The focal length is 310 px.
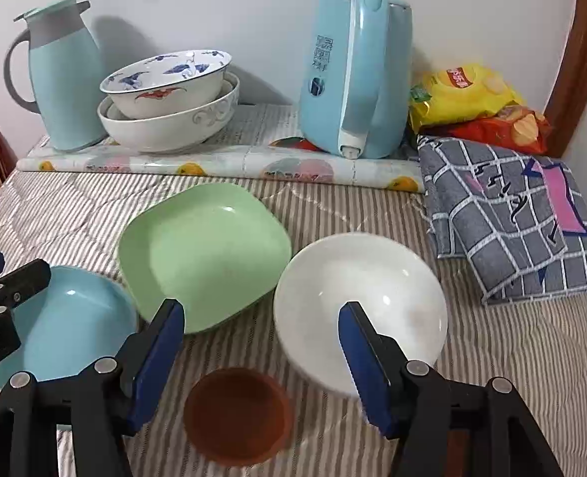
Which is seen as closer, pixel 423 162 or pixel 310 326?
pixel 310 326

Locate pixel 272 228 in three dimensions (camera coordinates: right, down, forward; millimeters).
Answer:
(-19, -9, 279)

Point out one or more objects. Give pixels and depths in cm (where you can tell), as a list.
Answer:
- green plate [205,255]: 28.6 cm
- brown saucer [238,415]: 18.9 cm
- checked cloth [510,217]: 28.4 cm
- white bowl [365,300]

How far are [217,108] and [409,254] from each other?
0.848 ft

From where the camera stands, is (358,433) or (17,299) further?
(358,433)

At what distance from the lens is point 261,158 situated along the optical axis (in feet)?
1.108

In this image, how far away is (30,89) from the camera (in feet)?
1.349

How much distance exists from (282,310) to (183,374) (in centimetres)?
10.2

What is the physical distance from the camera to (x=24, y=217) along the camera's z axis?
11.82 inches

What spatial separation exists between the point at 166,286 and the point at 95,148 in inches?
11.03

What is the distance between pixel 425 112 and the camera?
36.4 cm

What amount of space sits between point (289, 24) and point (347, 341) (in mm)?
441

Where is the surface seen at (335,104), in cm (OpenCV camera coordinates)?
(5.0, -15.1, 32.3)

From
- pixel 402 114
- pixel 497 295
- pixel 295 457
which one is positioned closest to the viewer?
pixel 295 457

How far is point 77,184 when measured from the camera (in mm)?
340

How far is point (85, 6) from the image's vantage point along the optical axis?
27.5 cm

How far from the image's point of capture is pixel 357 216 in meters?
0.327

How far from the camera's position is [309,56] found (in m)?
0.325
